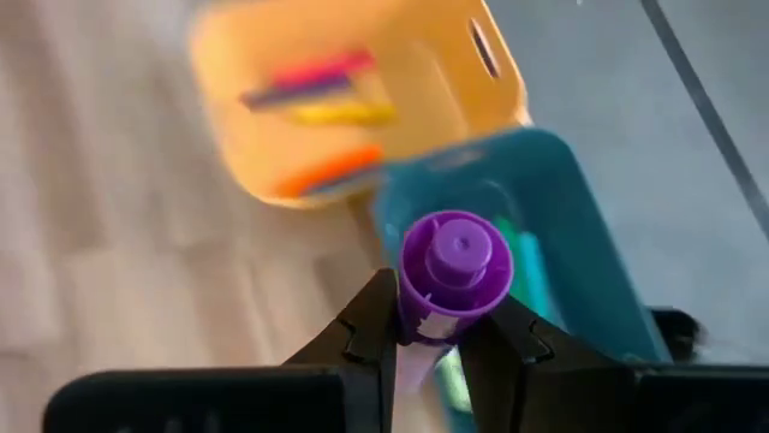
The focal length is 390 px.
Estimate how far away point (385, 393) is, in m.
0.07
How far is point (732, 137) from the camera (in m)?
1.43
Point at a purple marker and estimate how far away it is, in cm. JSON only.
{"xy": [454, 270], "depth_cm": 6.5}
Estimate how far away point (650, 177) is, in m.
1.34
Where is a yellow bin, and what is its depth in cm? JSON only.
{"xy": [445, 76], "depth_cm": 34.8}
